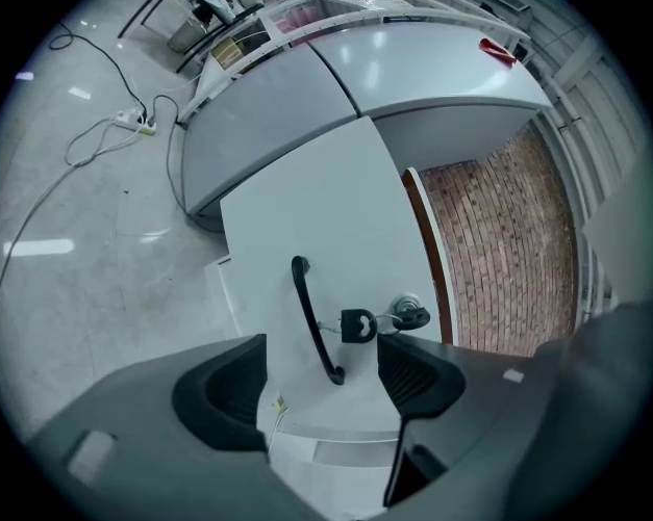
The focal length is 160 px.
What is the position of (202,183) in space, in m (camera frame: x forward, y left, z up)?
(0.417, 0.414, 0.259)

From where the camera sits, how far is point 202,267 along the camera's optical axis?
1.730 feet

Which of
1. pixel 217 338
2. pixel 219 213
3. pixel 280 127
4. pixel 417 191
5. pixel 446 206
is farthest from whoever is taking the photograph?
pixel 446 206

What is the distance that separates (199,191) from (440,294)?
2.510 ft

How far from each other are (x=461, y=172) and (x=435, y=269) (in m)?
0.90

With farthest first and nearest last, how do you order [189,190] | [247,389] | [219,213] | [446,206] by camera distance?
[446,206]
[219,213]
[189,190]
[247,389]

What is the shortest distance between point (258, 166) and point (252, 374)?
1.575 feet

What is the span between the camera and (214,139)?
39.4 centimetres

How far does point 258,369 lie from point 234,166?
503 millimetres

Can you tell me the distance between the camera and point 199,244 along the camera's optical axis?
53.5 cm

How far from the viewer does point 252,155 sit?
0.36 metres

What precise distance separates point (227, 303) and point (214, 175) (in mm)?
439

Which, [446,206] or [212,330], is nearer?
[212,330]

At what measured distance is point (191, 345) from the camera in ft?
1.32

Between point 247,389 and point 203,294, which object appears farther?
point 203,294

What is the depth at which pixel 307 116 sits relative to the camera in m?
0.32

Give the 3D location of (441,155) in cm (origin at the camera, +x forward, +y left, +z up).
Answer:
(56.8, -54.1, 49.8)

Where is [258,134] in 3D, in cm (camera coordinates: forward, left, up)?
(35.2, 18.8, 35.3)

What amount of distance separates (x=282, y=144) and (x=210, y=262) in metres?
0.53

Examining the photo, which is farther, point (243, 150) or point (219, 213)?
point (219, 213)

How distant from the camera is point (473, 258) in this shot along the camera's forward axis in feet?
2.40

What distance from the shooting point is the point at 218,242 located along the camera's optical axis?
624 mm

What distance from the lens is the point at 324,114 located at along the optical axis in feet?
1.00
